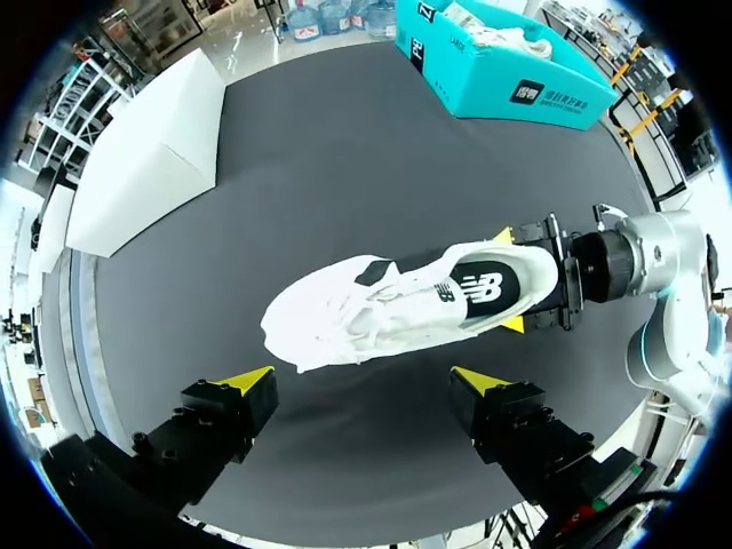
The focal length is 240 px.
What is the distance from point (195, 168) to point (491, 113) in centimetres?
46.6

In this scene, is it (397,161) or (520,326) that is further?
(397,161)

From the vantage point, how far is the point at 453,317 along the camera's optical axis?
7.67 inches

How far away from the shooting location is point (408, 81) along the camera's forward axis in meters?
0.317

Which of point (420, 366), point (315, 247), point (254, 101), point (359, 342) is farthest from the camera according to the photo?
point (254, 101)

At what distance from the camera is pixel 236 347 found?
28.0 centimetres

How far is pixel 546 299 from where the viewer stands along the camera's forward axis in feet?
0.721

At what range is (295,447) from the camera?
0.852 feet

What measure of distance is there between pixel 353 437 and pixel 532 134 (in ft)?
1.842

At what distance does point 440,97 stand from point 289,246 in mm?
345

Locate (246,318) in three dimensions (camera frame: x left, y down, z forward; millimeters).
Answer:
(151, 49, 284)

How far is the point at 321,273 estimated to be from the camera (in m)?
0.240

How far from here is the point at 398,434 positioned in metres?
0.256

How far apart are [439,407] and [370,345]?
0.145 meters

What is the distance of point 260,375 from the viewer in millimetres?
86

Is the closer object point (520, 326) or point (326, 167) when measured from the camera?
point (520, 326)

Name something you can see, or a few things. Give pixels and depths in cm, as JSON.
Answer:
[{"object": "shoe", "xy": [389, 303], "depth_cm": 20.0}]

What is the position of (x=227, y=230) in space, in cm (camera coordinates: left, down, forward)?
(19.5, -7.1, 30.0)
